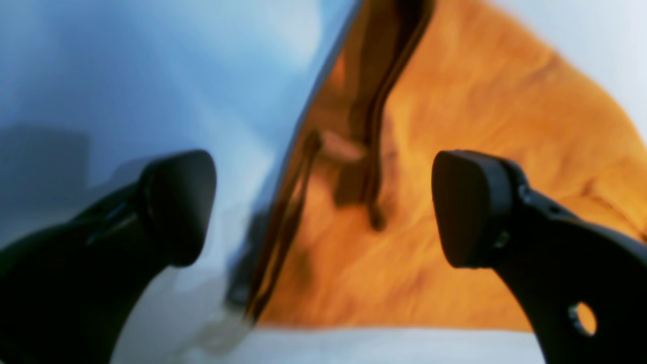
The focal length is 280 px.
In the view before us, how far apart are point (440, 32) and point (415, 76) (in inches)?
1.01

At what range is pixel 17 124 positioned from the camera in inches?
3.80

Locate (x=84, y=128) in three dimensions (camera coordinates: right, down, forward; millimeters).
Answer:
(-92, -21, 102)

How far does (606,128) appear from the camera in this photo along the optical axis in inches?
7.00

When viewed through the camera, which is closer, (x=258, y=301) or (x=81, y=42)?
(x=81, y=42)

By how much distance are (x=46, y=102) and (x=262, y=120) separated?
0.077 metres

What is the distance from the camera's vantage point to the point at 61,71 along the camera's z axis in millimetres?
97

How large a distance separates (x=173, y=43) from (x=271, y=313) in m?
0.129

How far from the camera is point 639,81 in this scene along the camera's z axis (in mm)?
187

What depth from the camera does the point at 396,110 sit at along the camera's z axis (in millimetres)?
121

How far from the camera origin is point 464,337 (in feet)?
0.601

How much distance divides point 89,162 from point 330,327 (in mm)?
137

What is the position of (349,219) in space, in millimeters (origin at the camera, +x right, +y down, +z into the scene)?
(10, 16, 132)

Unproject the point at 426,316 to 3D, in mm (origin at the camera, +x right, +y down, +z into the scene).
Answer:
(60, 82, 170)

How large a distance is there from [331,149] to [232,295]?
8.5cm

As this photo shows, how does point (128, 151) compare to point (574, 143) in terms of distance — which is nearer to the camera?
point (128, 151)

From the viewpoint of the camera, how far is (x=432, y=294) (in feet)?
0.548

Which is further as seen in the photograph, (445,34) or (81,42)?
(445,34)

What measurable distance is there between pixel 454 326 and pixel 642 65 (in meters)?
0.222

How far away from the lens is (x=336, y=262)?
14.3 centimetres

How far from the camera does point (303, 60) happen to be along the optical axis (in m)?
0.120
